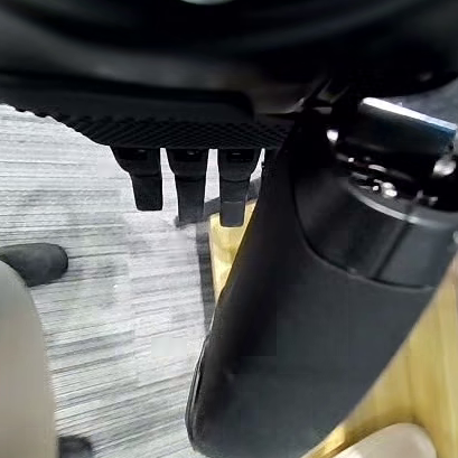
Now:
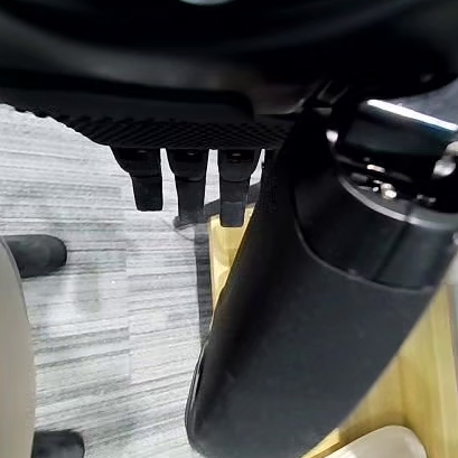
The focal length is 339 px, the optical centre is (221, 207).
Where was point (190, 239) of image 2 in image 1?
[192, 238]
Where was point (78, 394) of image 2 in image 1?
[86, 399]
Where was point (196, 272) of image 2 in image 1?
[199, 271]
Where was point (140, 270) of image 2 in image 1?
[143, 272]
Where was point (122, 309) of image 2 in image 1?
[127, 312]
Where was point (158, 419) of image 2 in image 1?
[168, 419]
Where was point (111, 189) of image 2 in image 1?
[110, 193]
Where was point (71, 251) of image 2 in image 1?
[72, 257]
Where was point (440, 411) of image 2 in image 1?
[449, 405]
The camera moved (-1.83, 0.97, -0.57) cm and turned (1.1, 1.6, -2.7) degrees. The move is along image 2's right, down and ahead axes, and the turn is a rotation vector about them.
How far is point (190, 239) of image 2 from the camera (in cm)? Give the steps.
Same point in image 1: (192, 238)
Lens distortion: small
Corrected for the turn = (192, 238) rotated by (-1.1, -1.6, 2.7) degrees = (181, 243)
Parallax in x = 181 - 190 = -9 px, too small to triangulate
Depth ≈ 64.7 cm
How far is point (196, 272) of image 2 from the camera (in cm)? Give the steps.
Same point in image 1: (199, 271)
Lens distortion: small
Corrected for the turn = (199, 271) rotated by (-1.1, -1.6, 2.7) degrees = (186, 277)
Parallax in x = 186 - 196 = -10 px
Pixels from centre = 186 - 221 = -35 px
Depth = (focal length * move right - pixels from centre * move ahead) / parallax = (339 * (-1.83) - (-35) * (-0.57)) / (-10) = (-620.37 - 19.95) / (-10) = -640.32 / (-10) = 64.0 cm
